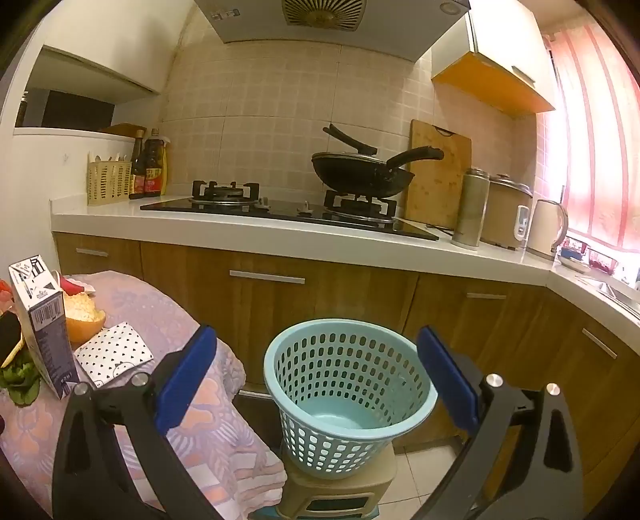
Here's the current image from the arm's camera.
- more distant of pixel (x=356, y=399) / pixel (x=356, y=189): Pixel (x=356, y=189).
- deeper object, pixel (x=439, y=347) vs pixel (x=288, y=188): Pixel (x=288, y=188).
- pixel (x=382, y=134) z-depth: 896 mm.
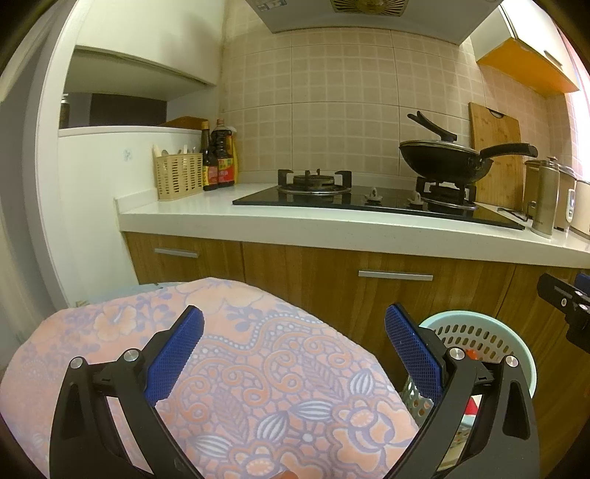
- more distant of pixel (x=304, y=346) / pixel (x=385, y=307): Pixel (x=385, y=307).
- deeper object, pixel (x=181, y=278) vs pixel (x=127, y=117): Pixel (x=127, y=117).
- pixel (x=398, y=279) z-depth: 385 mm.
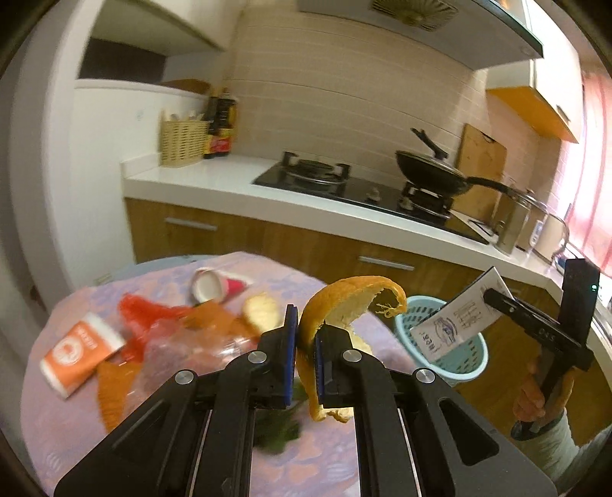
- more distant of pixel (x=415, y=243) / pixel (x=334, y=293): Pixel (x=415, y=243).
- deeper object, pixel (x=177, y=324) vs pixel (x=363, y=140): Pixel (x=363, y=140).
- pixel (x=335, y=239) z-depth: 522 mm.
